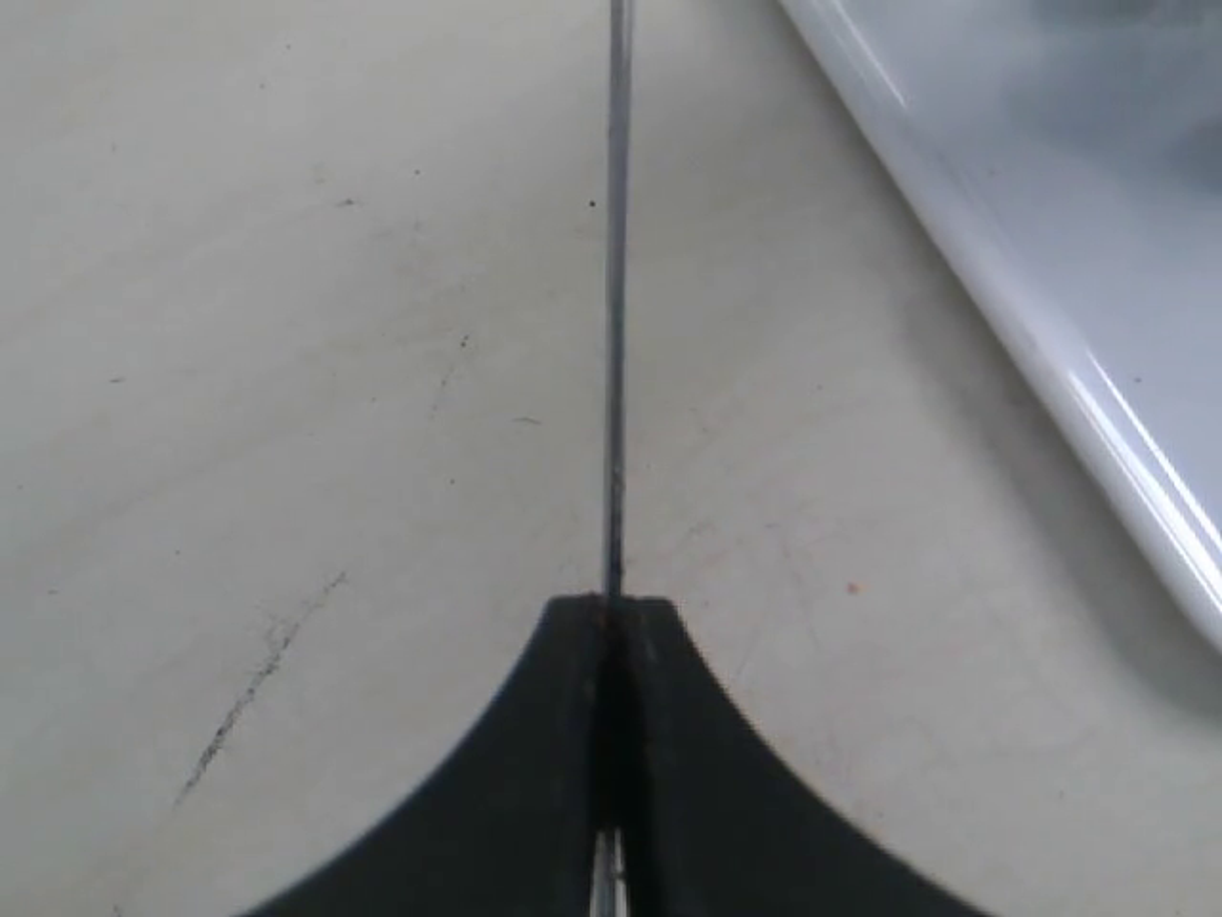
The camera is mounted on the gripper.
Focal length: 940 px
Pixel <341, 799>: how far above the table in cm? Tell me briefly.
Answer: It's 0.0 centimeters up.
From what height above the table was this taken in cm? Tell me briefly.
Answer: The camera is at 22.6 centimeters.
